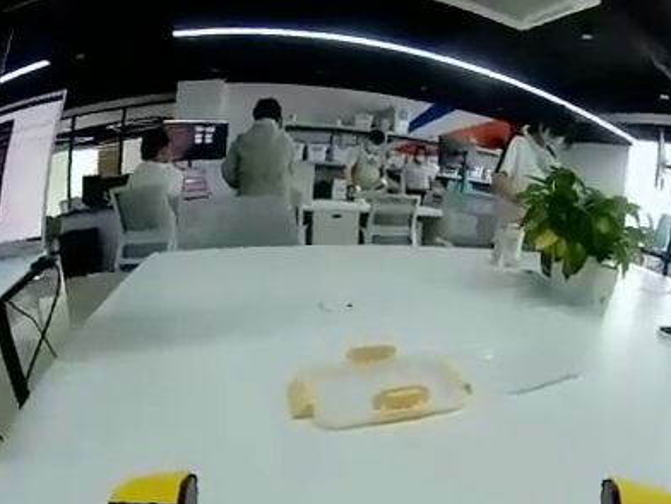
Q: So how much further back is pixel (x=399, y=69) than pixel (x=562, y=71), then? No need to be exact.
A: About 5 ft.
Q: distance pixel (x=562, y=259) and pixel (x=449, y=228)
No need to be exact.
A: About 8 ft.
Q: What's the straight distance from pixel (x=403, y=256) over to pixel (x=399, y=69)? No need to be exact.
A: About 18 ft.
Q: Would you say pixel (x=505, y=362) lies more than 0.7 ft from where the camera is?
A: Yes.
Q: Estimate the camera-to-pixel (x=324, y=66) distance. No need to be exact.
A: About 18 ft.
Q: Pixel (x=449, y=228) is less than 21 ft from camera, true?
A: Yes.
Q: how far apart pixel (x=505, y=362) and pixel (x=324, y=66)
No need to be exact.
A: About 20 ft.
